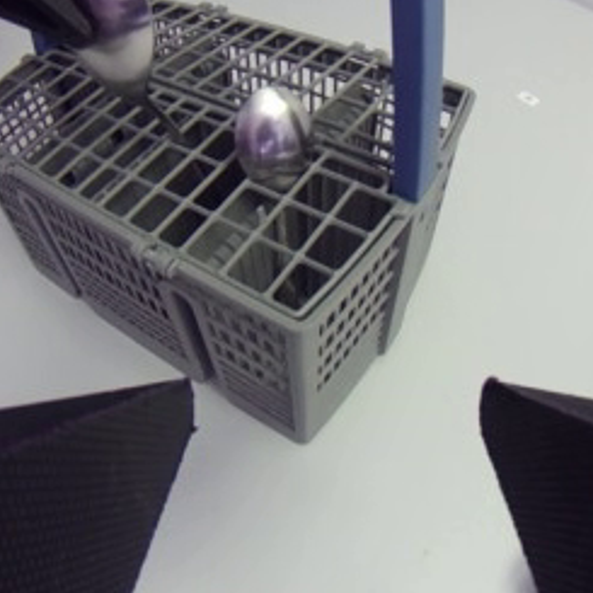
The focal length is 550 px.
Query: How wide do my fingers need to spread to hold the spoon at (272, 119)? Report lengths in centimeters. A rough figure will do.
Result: 3cm.
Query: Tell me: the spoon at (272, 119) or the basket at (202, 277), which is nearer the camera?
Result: The basket.
